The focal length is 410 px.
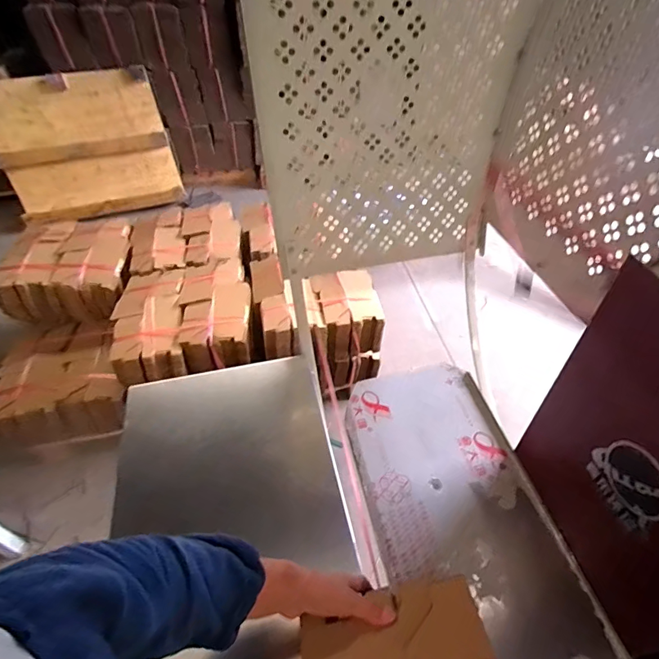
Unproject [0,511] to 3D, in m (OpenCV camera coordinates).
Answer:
(-1.138, 0.639, 1.525)

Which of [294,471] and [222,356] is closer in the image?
[294,471]

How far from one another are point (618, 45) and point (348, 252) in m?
0.66

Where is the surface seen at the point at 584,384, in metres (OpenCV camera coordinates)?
(0.383, 0.082, 0.572)

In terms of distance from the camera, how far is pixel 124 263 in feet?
5.75

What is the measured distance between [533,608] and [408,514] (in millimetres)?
243

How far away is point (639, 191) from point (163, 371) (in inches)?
51.93

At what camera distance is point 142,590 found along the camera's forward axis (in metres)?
0.34

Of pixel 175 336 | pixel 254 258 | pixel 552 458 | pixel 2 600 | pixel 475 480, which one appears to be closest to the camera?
pixel 2 600

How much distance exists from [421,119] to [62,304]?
1.52 m

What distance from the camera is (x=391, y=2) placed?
2.377 ft

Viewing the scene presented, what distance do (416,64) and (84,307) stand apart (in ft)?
5.00

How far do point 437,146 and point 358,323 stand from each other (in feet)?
2.14

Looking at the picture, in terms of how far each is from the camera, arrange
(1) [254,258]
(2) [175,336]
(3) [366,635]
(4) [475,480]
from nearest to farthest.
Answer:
(3) [366,635]
(4) [475,480]
(2) [175,336]
(1) [254,258]

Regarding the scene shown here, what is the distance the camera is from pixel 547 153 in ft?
2.60

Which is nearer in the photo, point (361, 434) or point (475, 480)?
point (475, 480)

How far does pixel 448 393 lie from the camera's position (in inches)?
36.06

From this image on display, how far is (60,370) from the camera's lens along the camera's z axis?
4.965 feet

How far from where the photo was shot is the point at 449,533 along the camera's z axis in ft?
2.34

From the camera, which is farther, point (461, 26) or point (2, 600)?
point (461, 26)

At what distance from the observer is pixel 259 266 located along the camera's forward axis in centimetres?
168.7

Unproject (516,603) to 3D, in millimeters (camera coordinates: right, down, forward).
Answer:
(304, 443, 621)

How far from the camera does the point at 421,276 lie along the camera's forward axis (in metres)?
2.38
